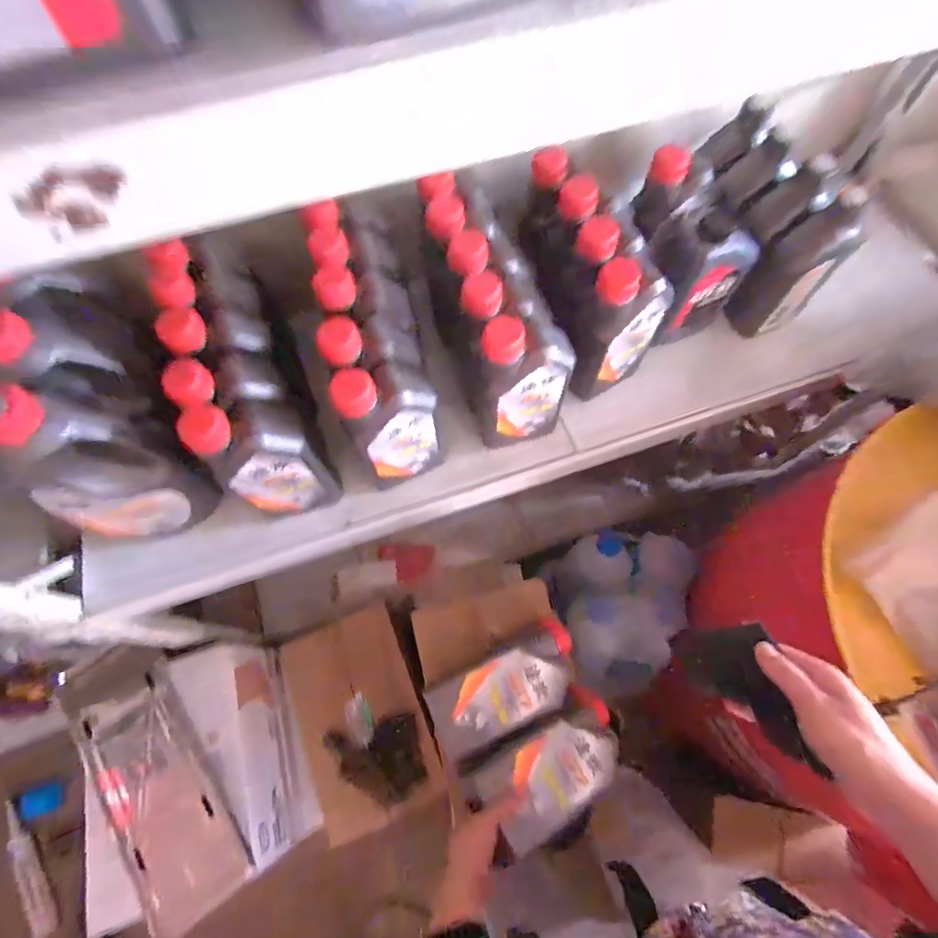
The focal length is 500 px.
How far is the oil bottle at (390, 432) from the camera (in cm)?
60.1
